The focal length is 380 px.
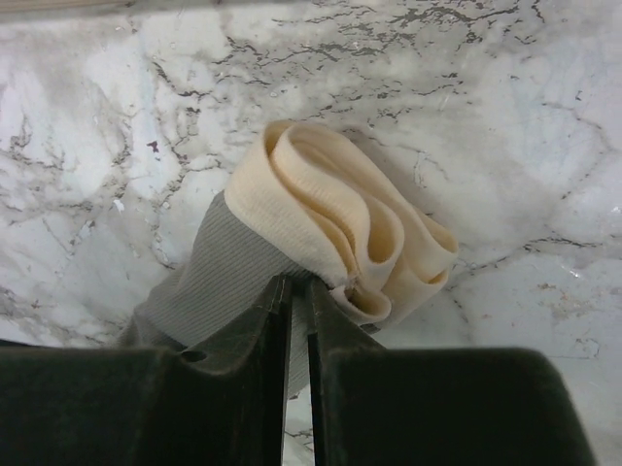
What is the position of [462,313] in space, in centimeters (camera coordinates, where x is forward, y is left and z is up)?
(13.8, -5.4, -2.8)

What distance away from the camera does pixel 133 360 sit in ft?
0.113

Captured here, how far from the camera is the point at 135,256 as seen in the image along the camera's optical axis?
0.210m

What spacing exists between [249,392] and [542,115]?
10.5cm

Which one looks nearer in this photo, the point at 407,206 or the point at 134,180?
the point at 407,206

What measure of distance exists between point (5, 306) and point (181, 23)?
29.9 cm

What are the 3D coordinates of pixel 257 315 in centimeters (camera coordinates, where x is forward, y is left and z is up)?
(10.2, 1.5, -2.1)

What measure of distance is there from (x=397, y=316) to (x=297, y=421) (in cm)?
9.8

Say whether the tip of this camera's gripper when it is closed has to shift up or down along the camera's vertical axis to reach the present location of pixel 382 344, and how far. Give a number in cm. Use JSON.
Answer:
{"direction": "down", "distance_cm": 2.6}

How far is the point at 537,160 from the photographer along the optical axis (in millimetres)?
110

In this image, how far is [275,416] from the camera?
0.346 feet

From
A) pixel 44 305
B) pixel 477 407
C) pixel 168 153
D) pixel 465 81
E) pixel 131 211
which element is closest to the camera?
pixel 477 407

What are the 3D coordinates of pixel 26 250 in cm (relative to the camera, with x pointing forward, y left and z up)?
(26.3, 20.1, -1.1)

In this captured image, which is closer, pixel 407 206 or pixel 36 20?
pixel 407 206

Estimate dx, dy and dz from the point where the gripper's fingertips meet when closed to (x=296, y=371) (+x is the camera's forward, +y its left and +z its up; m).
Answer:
(0.010, 0.001, -0.037)

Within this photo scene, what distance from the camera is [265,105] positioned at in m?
0.142

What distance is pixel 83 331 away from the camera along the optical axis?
0.879ft

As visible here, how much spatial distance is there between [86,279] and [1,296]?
0.132 metres

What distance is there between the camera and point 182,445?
0.045 metres

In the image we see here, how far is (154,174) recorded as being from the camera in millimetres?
181

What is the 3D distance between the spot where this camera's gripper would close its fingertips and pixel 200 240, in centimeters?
4.6

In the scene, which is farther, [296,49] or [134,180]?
[134,180]

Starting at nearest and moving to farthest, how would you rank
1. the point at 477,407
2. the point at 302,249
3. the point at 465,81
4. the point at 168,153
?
the point at 477,407, the point at 465,81, the point at 302,249, the point at 168,153

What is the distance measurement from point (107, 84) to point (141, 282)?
105 millimetres

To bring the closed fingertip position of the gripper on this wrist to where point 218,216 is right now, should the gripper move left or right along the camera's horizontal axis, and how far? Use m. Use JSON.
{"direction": "left", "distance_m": 0.032}

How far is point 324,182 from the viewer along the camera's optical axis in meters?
0.122

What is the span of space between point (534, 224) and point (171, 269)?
167mm
